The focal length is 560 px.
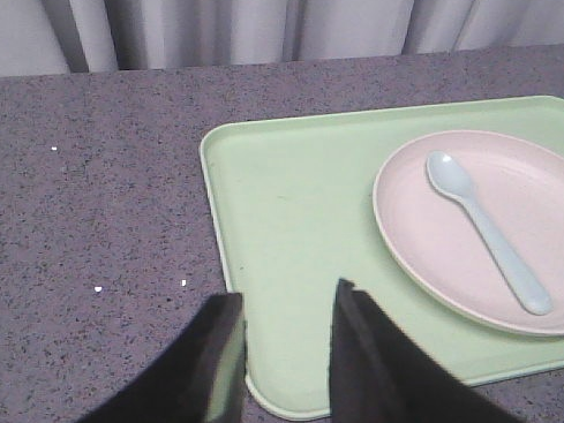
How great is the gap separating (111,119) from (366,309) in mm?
452

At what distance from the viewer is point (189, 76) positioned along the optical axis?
564 millimetres

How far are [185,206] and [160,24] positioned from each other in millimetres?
204

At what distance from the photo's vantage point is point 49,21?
515 mm

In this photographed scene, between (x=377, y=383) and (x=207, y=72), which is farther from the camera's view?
(x=207, y=72)

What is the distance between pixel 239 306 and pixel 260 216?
339 millimetres

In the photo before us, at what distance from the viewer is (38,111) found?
509 millimetres

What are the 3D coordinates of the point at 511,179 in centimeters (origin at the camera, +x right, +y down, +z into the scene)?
(20.0, -2.8, 49.2)

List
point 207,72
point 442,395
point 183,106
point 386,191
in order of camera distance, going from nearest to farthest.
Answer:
point 442,395 < point 386,191 < point 183,106 < point 207,72

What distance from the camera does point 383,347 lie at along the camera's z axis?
0.295 feet

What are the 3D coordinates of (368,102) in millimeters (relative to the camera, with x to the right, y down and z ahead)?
(86, -109, 560)

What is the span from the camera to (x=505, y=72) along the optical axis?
2.014 ft

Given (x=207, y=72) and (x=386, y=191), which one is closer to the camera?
(x=386, y=191)

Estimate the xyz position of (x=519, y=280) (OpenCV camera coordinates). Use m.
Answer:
(0.170, 0.049, 0.407)

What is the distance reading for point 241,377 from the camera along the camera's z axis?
0.11 m

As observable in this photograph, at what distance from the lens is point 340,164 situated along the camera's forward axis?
0.49 m

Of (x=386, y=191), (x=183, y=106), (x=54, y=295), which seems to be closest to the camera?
(x=54, y=295)

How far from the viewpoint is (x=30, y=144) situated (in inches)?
18.88

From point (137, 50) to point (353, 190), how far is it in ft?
0.90

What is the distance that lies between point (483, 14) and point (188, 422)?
63.3 centimetres

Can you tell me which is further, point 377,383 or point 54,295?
point 54,295

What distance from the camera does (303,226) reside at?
17.41 inches

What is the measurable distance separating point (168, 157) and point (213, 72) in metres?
0.13
